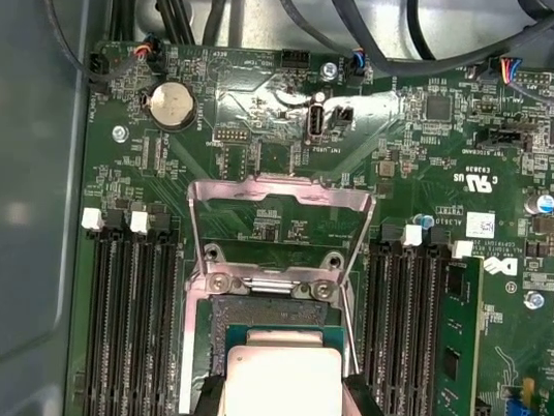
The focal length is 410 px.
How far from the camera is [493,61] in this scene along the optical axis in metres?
0.184

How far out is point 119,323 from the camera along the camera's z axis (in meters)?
0.181

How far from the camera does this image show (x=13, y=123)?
137mm

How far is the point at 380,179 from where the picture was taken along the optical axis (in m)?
0.191

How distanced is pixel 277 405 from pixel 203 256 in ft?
0.234

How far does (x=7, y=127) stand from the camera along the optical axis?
0.440 ft

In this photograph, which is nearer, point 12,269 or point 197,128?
point 12,269

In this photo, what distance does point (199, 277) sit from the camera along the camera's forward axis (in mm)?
183

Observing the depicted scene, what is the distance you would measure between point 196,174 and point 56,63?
0.072m

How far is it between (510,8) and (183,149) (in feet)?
0.582

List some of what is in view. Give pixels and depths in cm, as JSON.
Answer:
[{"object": "cpu", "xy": [283, 386], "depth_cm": 14.6}, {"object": "open socket", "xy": [267, 310], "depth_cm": 18.1}]

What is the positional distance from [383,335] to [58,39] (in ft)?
0.598

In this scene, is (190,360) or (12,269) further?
(190,360)

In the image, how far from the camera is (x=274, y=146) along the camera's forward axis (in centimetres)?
19.0

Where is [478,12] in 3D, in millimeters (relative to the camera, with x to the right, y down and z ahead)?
(101, -98, 211)

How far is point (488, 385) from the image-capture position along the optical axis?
0.616ft

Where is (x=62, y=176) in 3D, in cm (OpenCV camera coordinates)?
(-9.3, -1.4, 17.3)

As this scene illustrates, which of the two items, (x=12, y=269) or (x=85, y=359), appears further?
(x=85, y=359)
